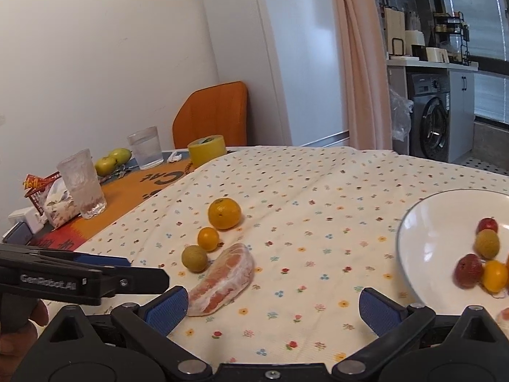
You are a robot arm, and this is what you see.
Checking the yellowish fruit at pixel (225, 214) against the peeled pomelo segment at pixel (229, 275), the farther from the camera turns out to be the yellowish fruit.
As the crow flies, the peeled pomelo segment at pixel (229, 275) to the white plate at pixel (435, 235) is 7 in.
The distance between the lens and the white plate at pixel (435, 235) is 9 in.
